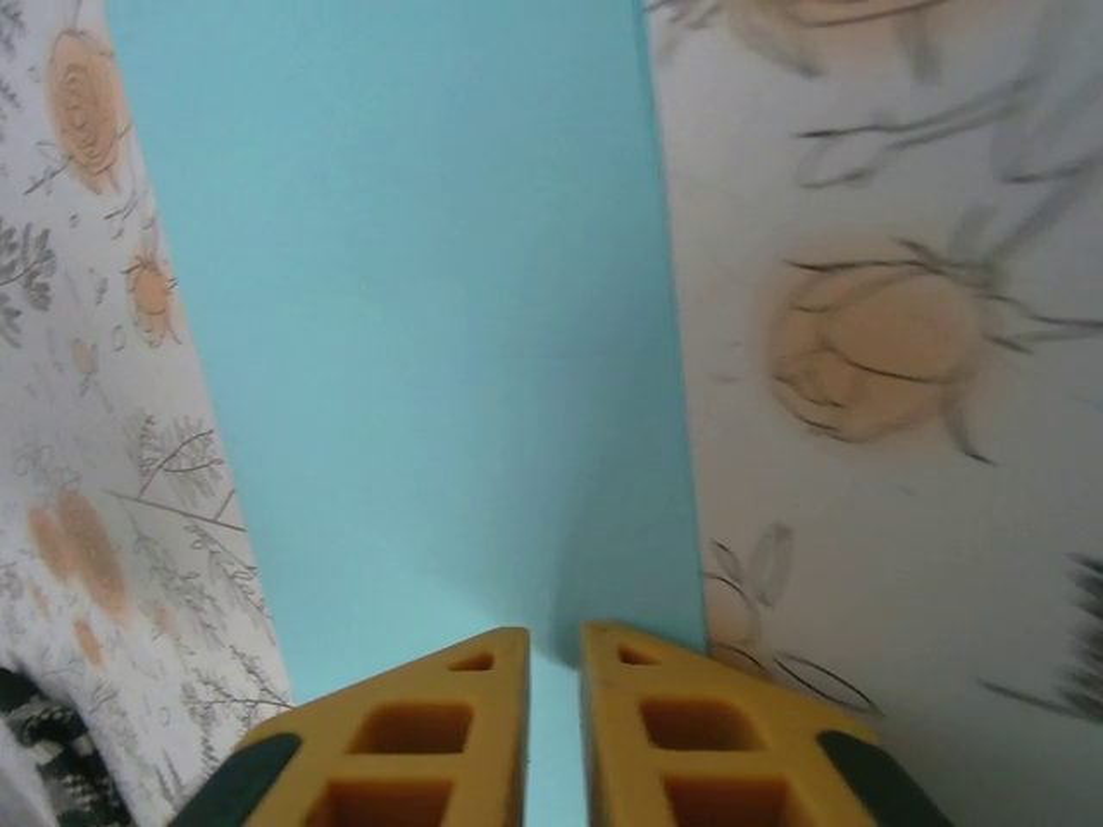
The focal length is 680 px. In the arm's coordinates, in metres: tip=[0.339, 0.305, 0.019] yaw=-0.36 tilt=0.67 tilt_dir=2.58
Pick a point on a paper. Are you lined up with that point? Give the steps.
Paper: pixel (886, 198)
Where the gripper would land if lowered vertically: (567, 651)
Gap right in the image ≈ 0.032 m
Gap up in the image ≈ 0.061 m
Image right, in the arm's axes = (cos(yaw), sin(yaw)) = (cos(-0.36), sin(-0.36)) = (0.936, -0.352)
Image up, in the arm's axes = (-sin(yaw), cos(yaw)) = (0.352, 0.936)
Move = gap right * image right + gap up * image up = 0.032 * (0.936, -0.352) + 0.061 * (0.352, 0.936) = (0.051, 0.046) m
New position = tip + move = (0.339, 0.305) + (0.051, 0.046) = (0.390, 0.351) m
Length of the move = sqrt(0.051^2 + 0.046^2) = 0.069 m
Lined up (within 0.02 m)? 0.069 >= 0.02, so no
